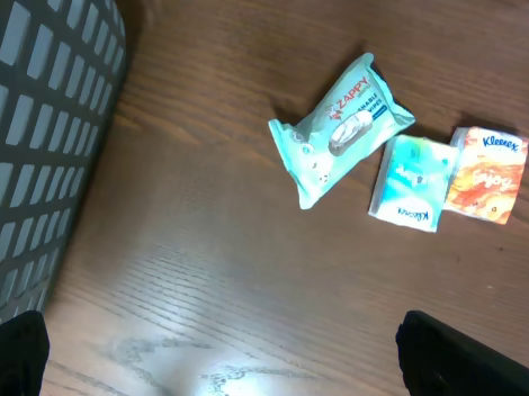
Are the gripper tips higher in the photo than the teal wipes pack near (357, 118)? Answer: No
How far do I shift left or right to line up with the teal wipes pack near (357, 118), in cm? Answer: 11.2 centimeters to the right
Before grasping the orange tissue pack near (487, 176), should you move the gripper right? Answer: Yes
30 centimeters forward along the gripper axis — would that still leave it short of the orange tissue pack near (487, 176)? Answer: No
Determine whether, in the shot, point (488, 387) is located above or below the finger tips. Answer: Below
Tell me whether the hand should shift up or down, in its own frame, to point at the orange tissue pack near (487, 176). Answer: Down
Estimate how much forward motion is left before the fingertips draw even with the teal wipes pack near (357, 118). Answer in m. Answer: 0.226 meters
